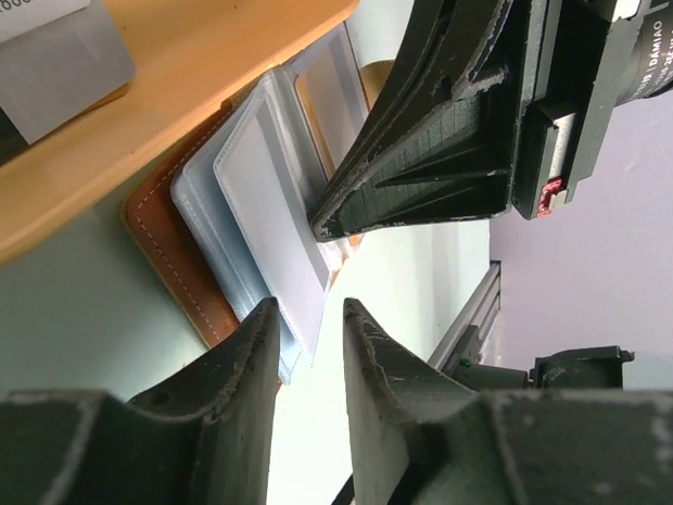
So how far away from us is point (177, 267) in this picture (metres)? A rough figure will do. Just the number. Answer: 0.13
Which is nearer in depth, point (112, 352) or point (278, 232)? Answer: point (112, 352)
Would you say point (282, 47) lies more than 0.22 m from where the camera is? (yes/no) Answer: no
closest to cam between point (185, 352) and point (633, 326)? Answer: point (185, 352)
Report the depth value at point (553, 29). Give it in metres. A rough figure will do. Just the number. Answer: 0.14
